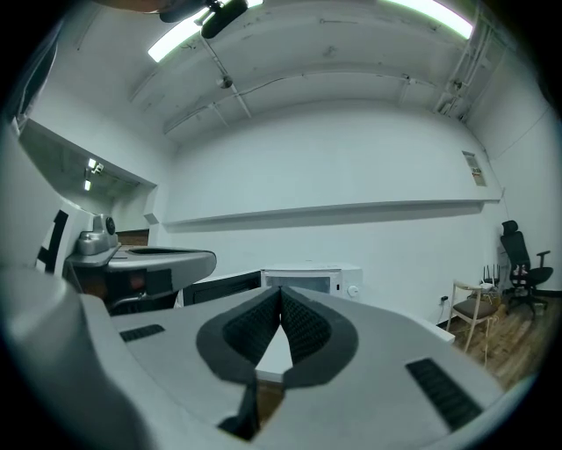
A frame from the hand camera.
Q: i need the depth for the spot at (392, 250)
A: 105.0 centimeters.
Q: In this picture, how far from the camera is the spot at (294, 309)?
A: 8.6 centimeters.
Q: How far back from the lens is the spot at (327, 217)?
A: 127.9 centimeters.
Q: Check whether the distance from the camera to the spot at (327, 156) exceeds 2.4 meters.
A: No.
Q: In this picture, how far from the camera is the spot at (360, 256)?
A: 112.4 centimeters.
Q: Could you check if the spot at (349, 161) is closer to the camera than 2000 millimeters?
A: Yes.
